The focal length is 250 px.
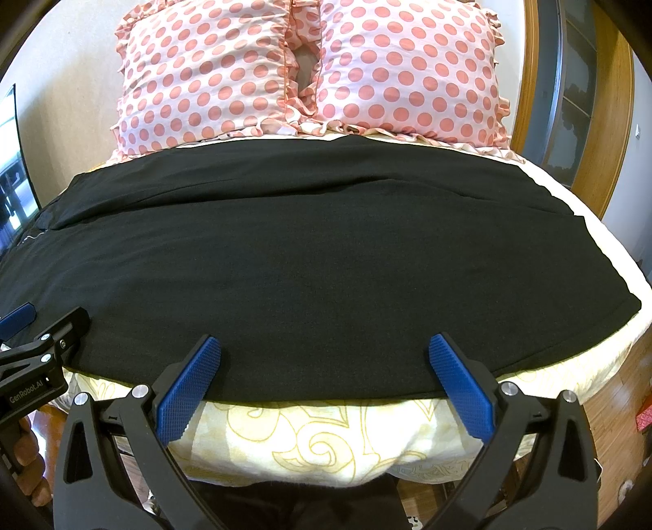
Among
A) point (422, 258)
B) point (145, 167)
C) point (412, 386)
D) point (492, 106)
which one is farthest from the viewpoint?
point (492, 106)

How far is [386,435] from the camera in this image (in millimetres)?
85

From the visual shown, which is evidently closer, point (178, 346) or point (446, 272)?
point (178, 346)

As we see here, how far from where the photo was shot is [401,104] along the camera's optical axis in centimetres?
35.7

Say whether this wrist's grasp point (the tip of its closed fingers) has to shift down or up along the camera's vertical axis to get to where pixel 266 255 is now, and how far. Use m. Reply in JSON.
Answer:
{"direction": "up", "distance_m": 0.045}

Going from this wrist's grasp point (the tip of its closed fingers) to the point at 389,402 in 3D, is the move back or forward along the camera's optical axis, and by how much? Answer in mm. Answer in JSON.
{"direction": "back", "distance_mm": 33}

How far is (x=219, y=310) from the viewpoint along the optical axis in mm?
126

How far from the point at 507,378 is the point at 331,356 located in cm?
9.5

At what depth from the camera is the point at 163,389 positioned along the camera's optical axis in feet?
0.217

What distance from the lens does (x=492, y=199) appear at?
216mm

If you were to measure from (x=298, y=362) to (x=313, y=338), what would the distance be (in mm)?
14

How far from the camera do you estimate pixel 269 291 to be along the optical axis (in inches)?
5.32

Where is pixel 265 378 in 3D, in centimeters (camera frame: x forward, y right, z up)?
(10.0, -2.6, -4.8)

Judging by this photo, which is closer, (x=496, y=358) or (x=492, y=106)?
(x=496, y=358)

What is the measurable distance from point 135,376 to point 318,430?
3.75 inches

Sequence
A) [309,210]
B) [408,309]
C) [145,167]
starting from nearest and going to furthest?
[408,309] → [309,210] → [145,167]

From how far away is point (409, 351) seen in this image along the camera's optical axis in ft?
0.356

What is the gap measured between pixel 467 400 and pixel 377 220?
137 mm

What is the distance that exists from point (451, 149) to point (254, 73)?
1.274 feet

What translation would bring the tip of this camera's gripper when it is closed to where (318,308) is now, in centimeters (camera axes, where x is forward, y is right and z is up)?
(-0.2, -0.4, 1.6)

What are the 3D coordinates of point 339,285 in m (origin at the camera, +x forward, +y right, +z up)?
(0.137, 0.008, -0.009)

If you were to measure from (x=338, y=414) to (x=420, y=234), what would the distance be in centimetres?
12.8

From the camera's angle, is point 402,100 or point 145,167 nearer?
point 145,167

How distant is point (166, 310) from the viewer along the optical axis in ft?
0.409

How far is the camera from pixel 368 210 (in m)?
0.188

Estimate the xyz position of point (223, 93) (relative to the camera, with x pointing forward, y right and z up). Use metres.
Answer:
(0.359, -0.189, 0.322)

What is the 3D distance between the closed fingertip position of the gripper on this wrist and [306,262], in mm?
46
